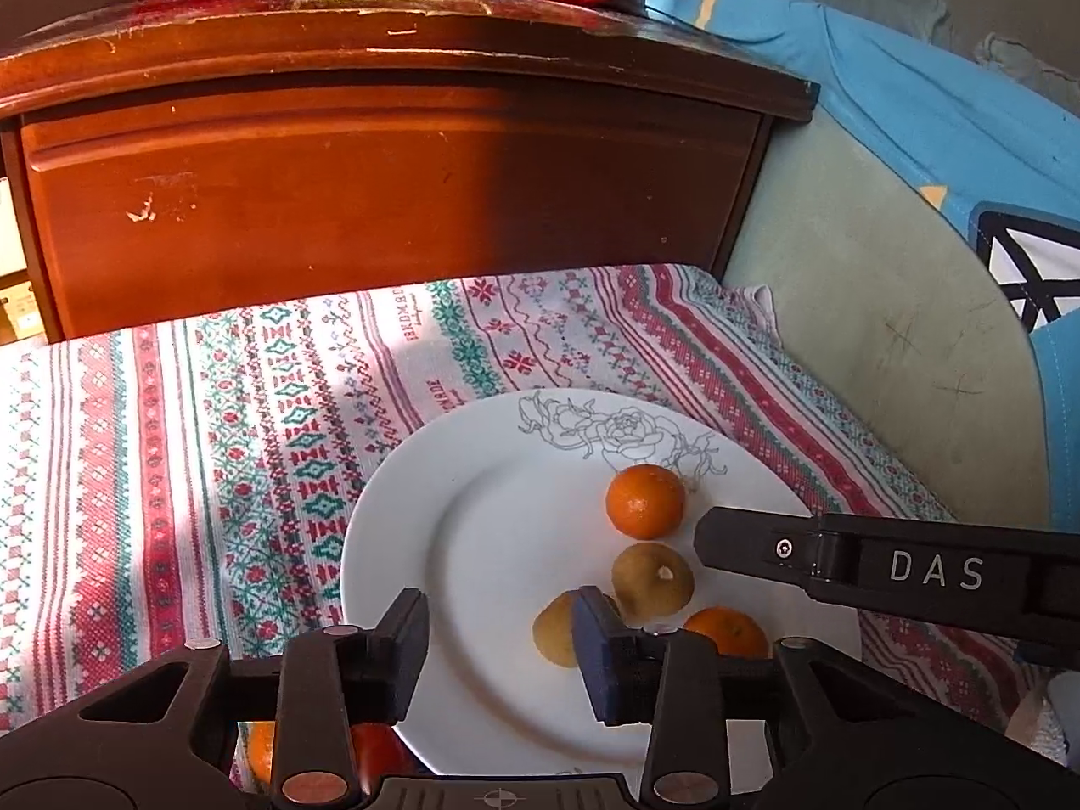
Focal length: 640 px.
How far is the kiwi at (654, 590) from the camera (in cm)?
23.8
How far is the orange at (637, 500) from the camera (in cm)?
25.9
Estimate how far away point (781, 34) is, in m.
0.341
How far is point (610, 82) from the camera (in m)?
0.293
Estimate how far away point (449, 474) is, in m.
0.257
